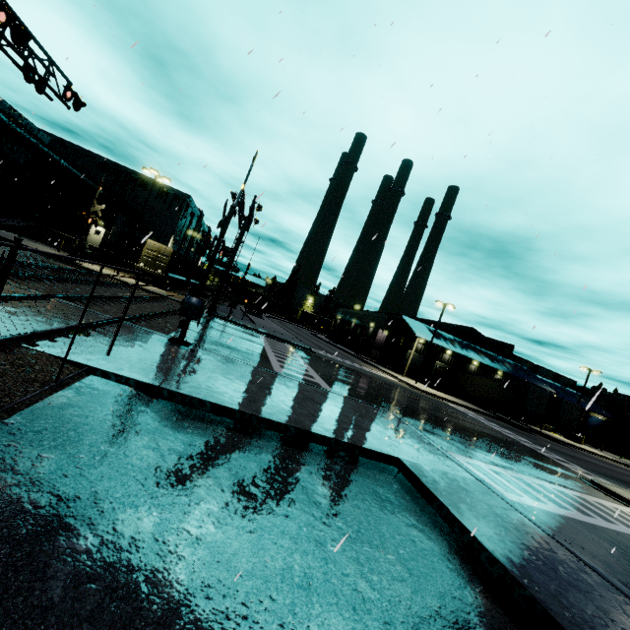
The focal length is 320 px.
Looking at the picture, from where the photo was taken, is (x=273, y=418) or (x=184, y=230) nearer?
(x=273, y=418)

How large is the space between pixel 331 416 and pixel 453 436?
865cm

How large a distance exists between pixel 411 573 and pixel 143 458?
4.09 meters

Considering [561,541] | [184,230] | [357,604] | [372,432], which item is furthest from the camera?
[184,230]

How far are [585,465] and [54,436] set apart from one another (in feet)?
104

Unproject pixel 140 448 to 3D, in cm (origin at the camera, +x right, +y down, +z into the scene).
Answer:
(-250, 191, 452)

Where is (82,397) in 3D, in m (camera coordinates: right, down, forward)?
(-3.80, 1.34, 5.14)

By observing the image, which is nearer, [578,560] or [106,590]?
[106,590]

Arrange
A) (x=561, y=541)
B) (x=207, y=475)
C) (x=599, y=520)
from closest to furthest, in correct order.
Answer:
(x=207, y=475)
(x=561, y=541)
(x=599, y=520)

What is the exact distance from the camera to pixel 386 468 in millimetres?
8055

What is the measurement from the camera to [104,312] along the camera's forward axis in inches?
461

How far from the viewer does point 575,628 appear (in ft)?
12.6

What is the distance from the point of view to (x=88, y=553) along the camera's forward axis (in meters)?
2.77

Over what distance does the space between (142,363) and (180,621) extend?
18.6ft

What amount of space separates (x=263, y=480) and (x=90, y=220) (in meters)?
26.5

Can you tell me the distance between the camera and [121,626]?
98.0 inches

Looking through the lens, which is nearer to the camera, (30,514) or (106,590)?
(106,590)

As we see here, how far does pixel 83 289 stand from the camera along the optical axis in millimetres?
15312

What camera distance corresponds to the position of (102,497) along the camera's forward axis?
3367 mm

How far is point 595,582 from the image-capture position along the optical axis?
5.22 m

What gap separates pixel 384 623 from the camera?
3455mm

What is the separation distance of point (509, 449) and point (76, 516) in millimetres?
19885

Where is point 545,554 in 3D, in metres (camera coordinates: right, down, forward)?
(4.06, 4.21, 5.54)
